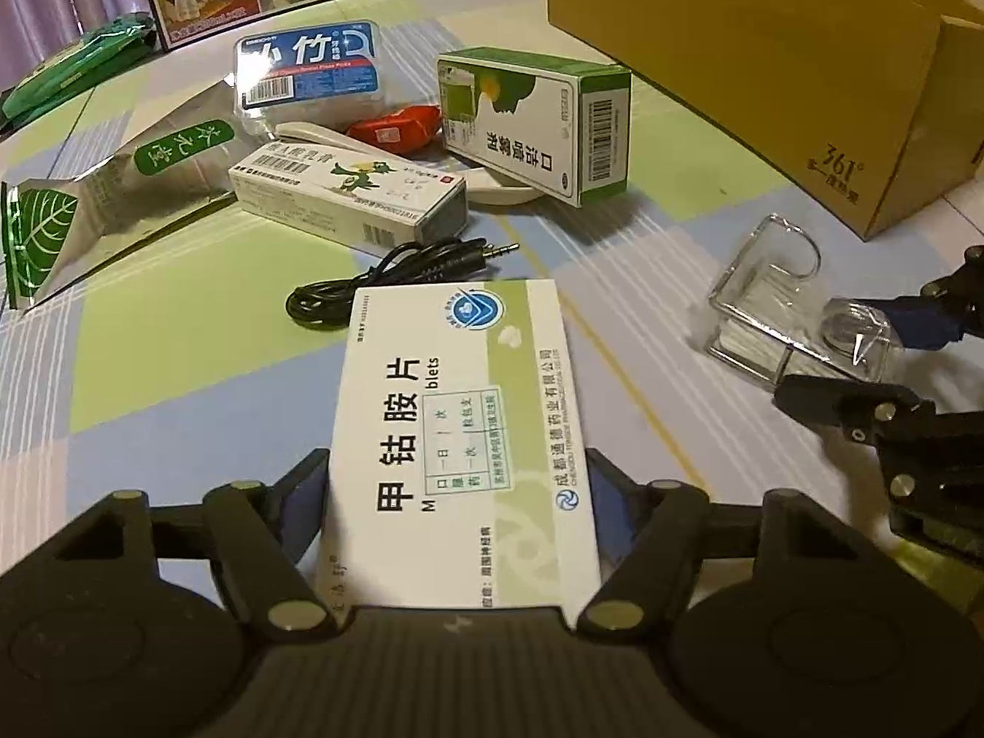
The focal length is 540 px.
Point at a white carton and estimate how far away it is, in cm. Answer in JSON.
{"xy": [459, 501], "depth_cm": 13.3}
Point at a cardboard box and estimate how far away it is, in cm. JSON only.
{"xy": [860, 76], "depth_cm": 18.4}
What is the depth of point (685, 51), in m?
0.294
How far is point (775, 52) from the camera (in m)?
0.227
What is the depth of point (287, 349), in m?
0.209
